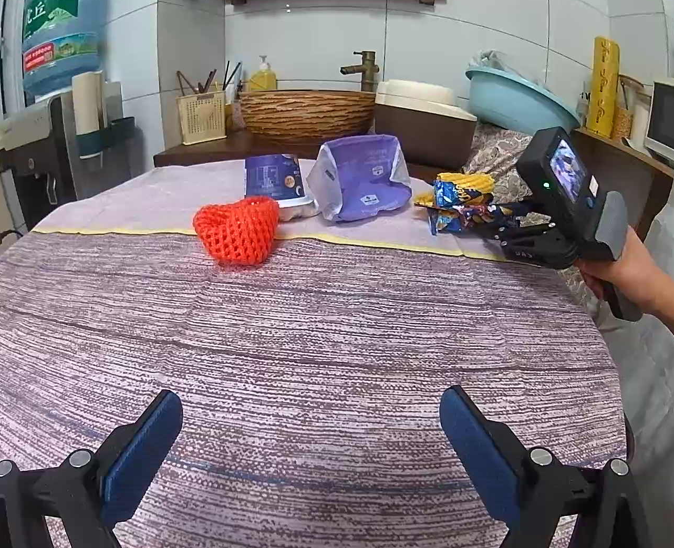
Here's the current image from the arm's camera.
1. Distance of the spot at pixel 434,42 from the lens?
85.9 centimetres
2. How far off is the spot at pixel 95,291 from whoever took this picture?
24.3 centimetres
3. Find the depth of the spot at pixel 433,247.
34.7 centimetres
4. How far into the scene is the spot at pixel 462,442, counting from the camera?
8.8 centimetres
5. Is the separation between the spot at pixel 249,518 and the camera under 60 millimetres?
no
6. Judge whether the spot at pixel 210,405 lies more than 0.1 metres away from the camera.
yes
